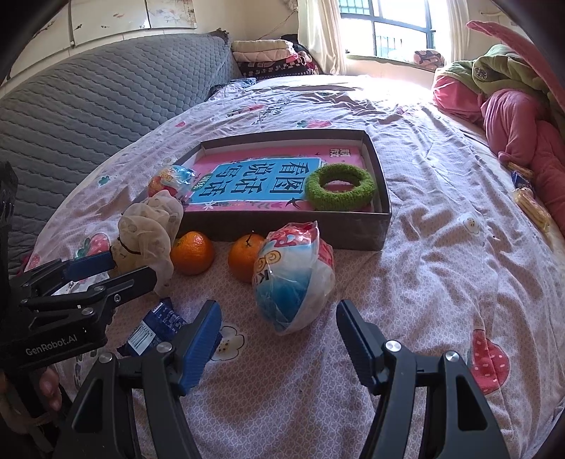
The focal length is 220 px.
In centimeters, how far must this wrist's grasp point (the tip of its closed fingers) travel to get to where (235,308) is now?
4.6

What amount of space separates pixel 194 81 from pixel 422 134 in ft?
4.109

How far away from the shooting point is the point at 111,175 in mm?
417

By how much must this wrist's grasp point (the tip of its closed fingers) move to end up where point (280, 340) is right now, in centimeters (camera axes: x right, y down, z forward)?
(-0.1, 2.6, 0.6)

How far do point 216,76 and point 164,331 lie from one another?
1.629 metres

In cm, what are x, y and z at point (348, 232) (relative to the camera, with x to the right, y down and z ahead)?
(5.3, -1.1, 16.4)

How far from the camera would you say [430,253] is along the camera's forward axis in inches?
6.38

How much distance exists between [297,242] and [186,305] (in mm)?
110

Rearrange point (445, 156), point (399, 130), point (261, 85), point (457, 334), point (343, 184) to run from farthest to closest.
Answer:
point (261, 85), point (399, 130), point (445, 156), point (343, 184), point (457, 334)

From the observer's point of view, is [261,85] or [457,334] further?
[261,85]

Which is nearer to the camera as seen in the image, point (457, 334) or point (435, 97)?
point (457, 334)

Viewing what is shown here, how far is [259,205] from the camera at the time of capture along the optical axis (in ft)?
0.746

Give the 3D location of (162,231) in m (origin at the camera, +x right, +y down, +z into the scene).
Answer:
(-0.087, -0.012, 0.144)

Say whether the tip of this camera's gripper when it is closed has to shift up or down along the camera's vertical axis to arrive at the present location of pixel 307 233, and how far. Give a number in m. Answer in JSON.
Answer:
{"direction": "up", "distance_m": 0.044}

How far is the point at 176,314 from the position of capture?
139 millimetres

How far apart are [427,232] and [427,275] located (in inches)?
2.19

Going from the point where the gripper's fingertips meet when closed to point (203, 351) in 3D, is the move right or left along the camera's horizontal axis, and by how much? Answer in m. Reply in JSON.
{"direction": "left", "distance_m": 0.036}

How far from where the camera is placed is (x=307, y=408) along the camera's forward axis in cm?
10.1

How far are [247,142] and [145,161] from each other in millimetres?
267

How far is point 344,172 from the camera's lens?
21.9 cm

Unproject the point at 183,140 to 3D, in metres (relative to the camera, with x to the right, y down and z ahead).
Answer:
(-0.238, -0.261, 0.447)

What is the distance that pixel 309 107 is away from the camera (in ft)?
1.667

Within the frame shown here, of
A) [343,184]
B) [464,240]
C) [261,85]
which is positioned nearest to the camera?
[464,240]

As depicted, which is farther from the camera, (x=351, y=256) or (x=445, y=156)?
(x=445, y=156)

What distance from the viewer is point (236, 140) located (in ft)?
1.158

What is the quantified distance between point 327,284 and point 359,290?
4.3 centimetres

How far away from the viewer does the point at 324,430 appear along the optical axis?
0.297 ft
